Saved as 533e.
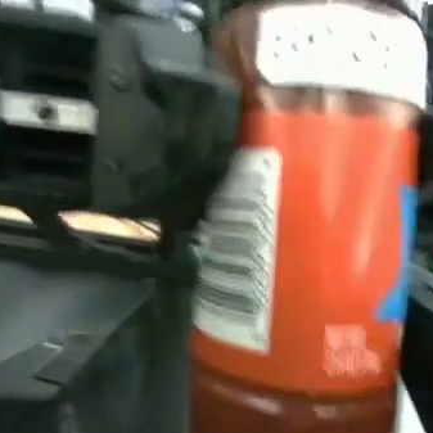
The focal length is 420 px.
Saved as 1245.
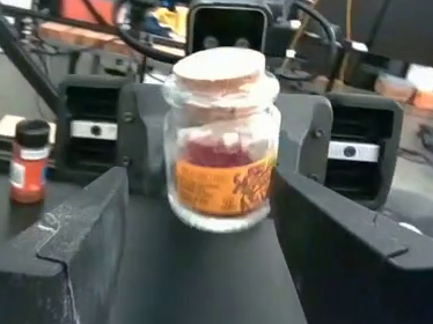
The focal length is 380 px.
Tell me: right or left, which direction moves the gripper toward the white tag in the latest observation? Left.
